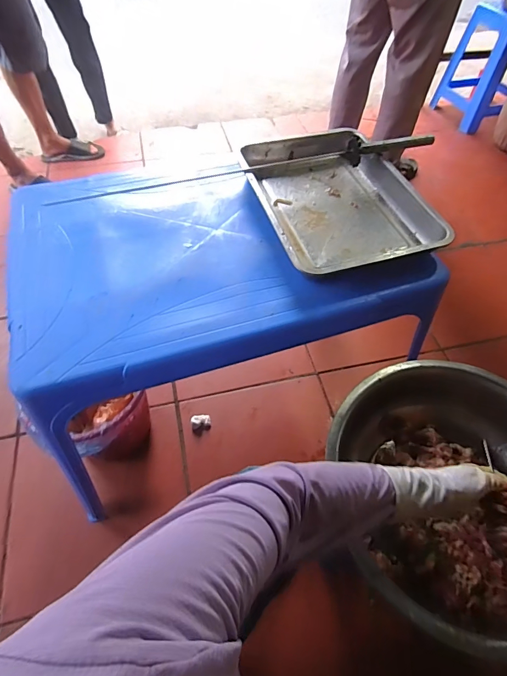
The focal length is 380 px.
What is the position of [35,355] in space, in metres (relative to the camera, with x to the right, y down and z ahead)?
(-0.309, 0.025, 0.543)

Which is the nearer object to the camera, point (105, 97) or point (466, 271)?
point (466, 271)

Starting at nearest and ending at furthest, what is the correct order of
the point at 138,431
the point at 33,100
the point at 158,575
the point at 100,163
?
the point at 158,575 < the point at 138,431 < the point at 33,100 < the point at 100,163

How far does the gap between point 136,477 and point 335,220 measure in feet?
2.513

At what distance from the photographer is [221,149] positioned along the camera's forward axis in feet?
5.864

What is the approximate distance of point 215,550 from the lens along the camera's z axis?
0.235m

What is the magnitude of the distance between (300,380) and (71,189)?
729 mm

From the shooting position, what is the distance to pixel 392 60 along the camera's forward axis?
1.351m

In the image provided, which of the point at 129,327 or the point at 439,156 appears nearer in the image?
the point at 129,327

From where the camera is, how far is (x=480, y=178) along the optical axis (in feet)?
5.832

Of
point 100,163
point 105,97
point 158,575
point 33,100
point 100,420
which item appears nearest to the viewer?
point 158,575

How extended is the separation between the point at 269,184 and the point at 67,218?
1.322 ft

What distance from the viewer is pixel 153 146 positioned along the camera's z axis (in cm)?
181.2

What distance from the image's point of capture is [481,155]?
6.317ft

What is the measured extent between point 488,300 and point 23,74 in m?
1.841

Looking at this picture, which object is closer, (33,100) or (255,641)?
(255,641)

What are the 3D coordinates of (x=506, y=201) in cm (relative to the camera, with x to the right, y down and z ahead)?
(111.5, -60.4, 168.4)

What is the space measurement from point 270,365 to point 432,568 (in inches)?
25.04

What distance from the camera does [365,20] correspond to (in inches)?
52.43

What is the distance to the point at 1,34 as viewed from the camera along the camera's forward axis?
1236 millimetres

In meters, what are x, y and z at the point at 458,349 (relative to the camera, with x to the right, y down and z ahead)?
(0.625, 0.036, 1.164)

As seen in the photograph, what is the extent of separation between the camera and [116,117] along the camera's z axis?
7.114 ft

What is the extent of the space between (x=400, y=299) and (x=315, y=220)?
8.65 inches
